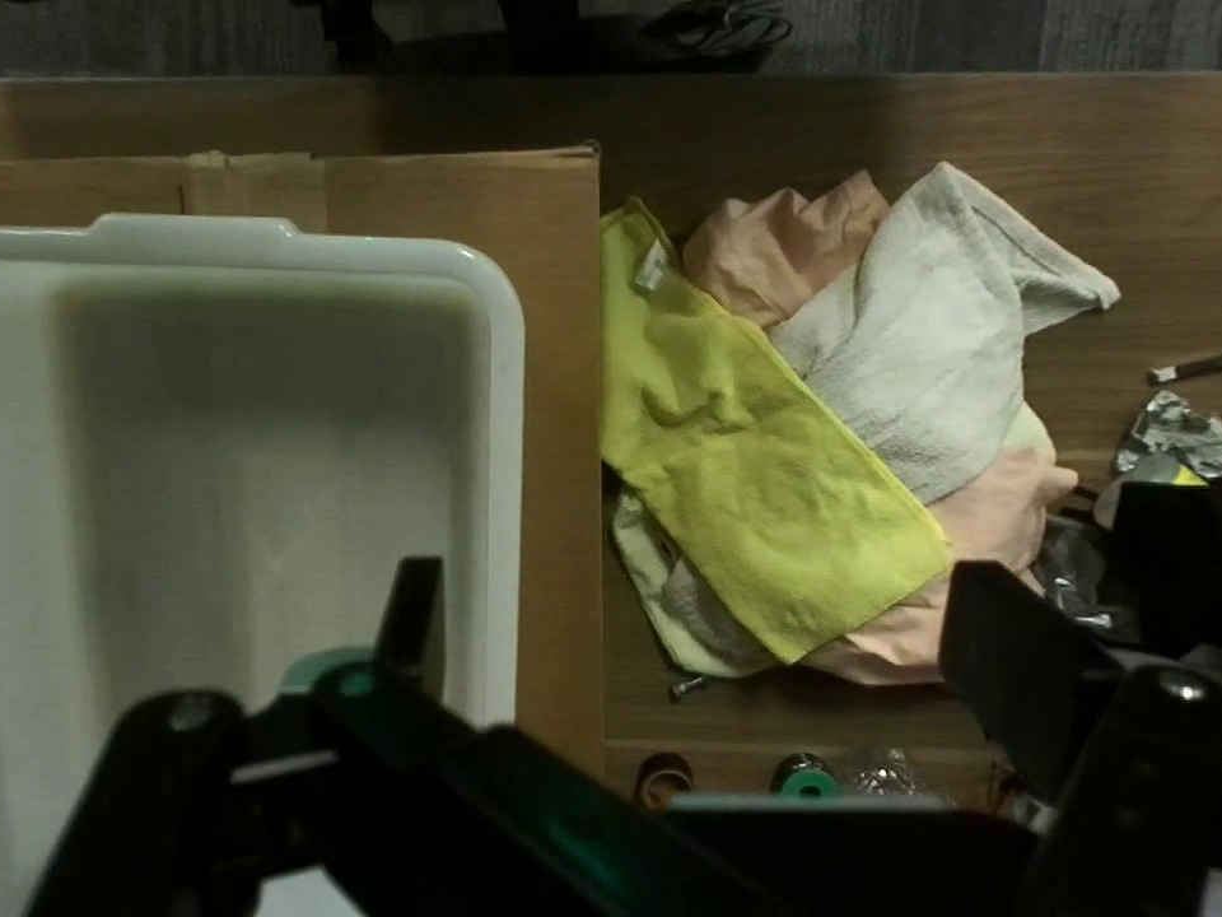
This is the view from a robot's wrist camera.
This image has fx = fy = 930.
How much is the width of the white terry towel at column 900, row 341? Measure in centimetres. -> 20.4
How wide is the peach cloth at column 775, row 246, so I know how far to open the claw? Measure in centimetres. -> 8.2
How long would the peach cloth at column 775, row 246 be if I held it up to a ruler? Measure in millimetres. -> 140
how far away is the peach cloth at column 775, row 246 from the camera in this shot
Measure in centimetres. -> 70.4
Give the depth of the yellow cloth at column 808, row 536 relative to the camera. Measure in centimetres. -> 68.6
